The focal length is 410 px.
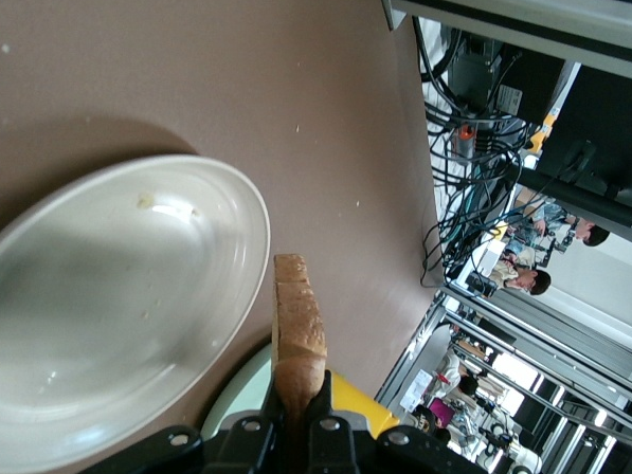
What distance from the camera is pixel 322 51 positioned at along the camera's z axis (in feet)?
0.954

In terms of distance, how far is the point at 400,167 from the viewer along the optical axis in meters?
0.532

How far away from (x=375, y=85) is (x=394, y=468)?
0.337 m

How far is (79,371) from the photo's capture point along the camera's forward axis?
236 mm

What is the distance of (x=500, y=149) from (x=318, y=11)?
1.750 feet

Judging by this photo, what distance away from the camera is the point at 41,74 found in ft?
0.532

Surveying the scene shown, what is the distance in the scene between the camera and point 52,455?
0.759ft

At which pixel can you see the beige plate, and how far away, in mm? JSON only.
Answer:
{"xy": [110, 298], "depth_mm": 231}

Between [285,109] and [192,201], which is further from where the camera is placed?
[285,109]

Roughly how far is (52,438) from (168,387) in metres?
0.078

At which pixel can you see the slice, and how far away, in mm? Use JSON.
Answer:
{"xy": [299, 334], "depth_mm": 149}

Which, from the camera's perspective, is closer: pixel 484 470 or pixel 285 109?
pixel 484 470

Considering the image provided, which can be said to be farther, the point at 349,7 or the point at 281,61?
the point at 349,7

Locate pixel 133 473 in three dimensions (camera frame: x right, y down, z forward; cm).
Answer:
(-4.3, 5.6, 9.6)

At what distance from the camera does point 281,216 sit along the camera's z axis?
352 mm

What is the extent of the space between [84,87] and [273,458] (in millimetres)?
166

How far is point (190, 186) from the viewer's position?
0.769ft

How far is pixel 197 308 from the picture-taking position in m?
0.291

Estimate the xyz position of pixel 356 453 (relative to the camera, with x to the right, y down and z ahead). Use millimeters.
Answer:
(11, 57, 108)
